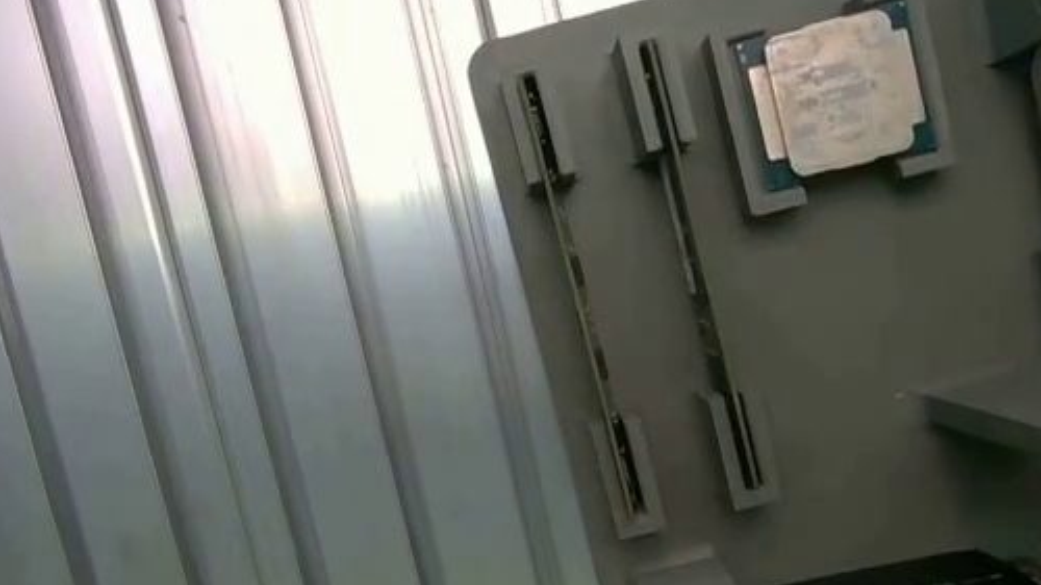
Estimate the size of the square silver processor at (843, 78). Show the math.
True span ≈ 4.4 cm
Endpoints: (830, 18), (862, 163)
Span in the image = √((862 - 830)² + (163 - 18)²) = 148 px
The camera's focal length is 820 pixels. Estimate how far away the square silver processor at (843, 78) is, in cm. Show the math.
Distance from the camera = focal length × true span / span in the image = 820 × 4.4 / 148 = 24.4 cm
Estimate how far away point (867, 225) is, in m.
0.260
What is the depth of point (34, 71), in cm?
26.9
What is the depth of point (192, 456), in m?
0.279
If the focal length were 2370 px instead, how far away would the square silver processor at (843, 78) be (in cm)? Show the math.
Distance from the camera = focal length × true span / span in the image = 2370 × 4.4 / 148 = 70.5 cm
